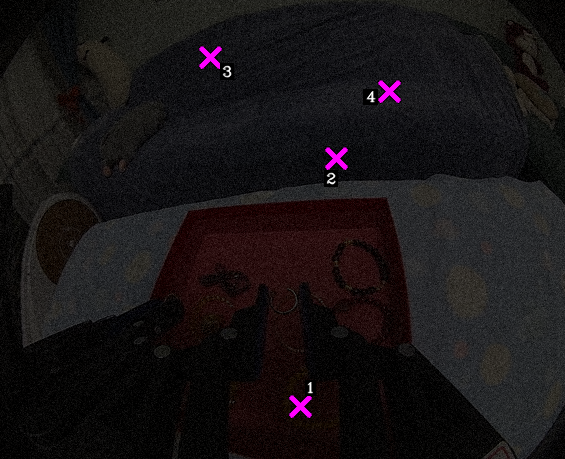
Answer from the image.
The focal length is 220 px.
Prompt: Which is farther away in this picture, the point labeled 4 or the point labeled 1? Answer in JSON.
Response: {"estimate": "point labeled 4"}

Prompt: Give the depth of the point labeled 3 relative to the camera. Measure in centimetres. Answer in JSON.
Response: {"estimate_cm": 82.4}

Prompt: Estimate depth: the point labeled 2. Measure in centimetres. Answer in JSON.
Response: {"estimate_cm": 66.8}

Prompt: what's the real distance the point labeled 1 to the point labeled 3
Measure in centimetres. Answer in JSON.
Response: {"estimate_cm": 136.8}

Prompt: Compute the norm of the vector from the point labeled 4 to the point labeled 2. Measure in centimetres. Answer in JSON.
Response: {"estimate_cm": 40.0}

